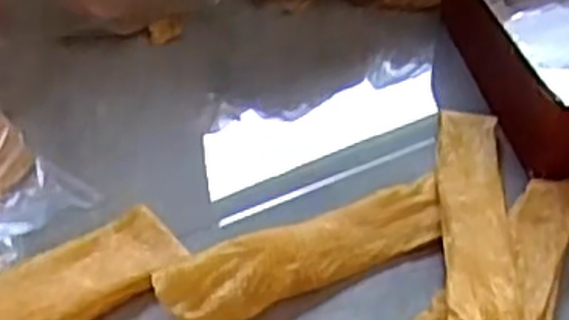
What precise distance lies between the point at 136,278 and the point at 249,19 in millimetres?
416

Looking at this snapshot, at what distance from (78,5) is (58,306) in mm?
441

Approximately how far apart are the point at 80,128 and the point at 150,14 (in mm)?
159

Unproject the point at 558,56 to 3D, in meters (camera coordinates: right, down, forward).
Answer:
(0.308, -0.116, 1.015)

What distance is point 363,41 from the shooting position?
1144 mm

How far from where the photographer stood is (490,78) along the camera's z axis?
1.049 meters

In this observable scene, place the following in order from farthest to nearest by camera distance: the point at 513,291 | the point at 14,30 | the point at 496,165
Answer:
the point at 14,30 > the point at 496,165 > the point at 513,291

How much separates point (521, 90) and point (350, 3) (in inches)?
11.91

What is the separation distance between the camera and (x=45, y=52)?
1.126m

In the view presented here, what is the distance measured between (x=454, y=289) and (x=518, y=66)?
30.5 centimetres

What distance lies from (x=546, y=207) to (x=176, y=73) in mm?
469

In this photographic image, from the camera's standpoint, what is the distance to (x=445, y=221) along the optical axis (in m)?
0.885

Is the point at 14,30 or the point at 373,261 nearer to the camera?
the point at 373,261

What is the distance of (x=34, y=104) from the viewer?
1.125 metres

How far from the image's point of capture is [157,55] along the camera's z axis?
1124mm

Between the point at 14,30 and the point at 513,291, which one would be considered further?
the point at 14,30

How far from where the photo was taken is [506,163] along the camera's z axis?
0.983 m

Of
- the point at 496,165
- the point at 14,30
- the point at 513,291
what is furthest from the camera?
the point at 14,30

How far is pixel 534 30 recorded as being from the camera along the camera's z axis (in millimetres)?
1071

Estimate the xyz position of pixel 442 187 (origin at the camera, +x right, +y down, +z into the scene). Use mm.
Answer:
(159, 27, 920)

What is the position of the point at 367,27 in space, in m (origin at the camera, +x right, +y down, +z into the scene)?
(0.106, -0.168, 1.171)

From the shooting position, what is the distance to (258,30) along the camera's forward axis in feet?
3.718
